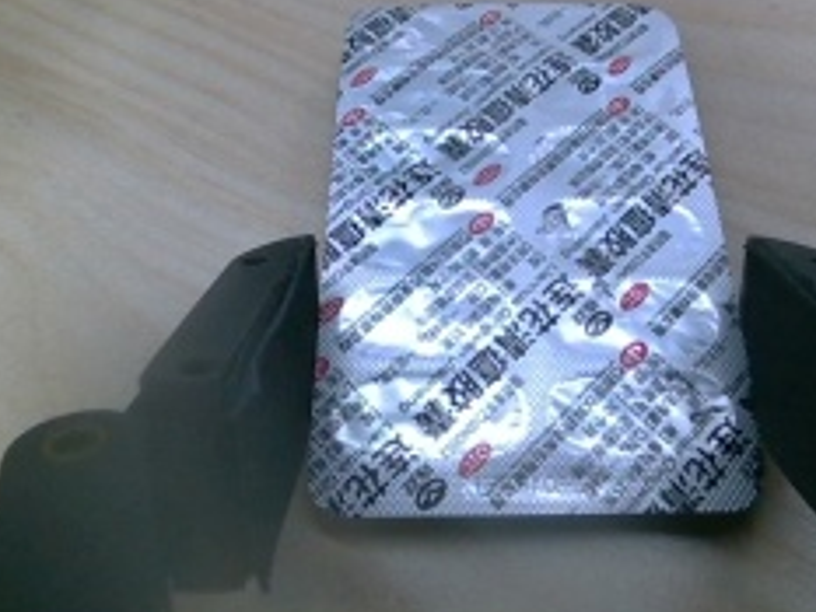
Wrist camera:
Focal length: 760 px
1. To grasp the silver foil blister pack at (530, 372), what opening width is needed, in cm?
4.8 cm
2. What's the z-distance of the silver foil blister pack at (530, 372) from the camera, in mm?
Its depth is about 84 mm.
